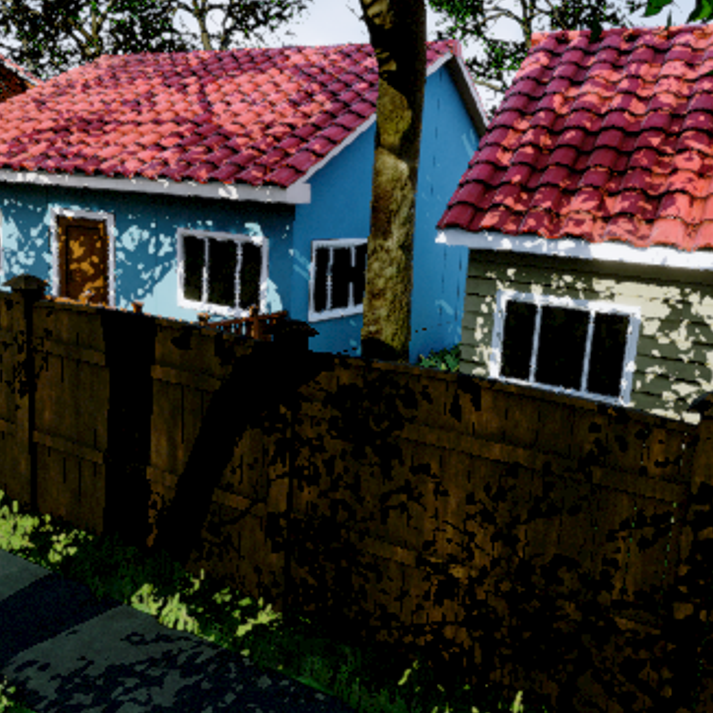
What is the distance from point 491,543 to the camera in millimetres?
5175

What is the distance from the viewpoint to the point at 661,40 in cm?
1068

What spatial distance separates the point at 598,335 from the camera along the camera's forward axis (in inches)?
365

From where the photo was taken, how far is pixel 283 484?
19.8 ft

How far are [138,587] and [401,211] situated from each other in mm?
4246

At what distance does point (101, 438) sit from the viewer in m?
7.31

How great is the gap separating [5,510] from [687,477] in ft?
23.5

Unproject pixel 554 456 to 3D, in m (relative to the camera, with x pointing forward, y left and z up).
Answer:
(4.78, -1.39, -0.68)

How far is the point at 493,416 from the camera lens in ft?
16.4

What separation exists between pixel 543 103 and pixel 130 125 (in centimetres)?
817

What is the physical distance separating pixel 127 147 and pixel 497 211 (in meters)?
7.60

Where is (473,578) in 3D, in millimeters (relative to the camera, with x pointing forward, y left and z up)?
(5263, -904, -1658)

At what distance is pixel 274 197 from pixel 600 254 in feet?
16.1

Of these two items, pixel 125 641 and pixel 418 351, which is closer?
pixel 125 641

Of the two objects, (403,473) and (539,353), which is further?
(539,353)

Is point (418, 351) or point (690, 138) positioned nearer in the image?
point (690, 138)

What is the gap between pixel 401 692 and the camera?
5344 millimetres

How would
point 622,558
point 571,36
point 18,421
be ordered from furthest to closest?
point 571,36, point 18,421, point 622,558

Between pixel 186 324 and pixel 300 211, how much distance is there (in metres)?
5.47

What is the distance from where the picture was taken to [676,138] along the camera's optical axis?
30.1 feet

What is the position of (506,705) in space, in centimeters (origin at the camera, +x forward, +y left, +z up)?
(532, -116, -264)

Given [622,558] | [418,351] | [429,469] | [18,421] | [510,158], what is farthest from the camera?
[418,351]

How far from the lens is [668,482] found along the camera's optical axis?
440cm
